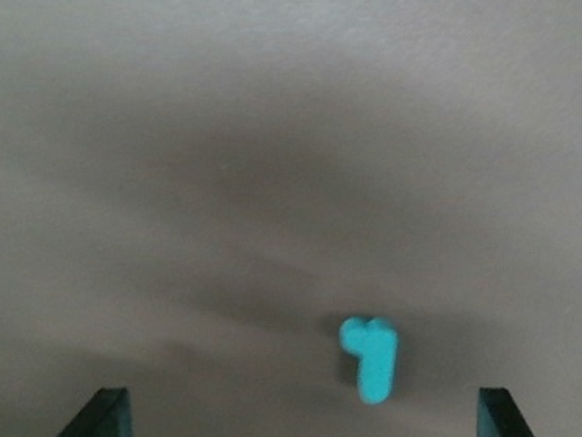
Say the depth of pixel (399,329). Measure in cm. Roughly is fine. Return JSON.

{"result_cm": 20}

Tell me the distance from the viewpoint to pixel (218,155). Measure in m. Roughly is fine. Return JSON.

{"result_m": 0.18}

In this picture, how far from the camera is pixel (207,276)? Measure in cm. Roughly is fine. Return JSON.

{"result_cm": 19}

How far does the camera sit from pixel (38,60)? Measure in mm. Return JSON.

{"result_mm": 169}

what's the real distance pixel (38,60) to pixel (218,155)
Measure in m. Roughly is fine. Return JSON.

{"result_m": 0.06}

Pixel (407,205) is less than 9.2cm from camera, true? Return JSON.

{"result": false}

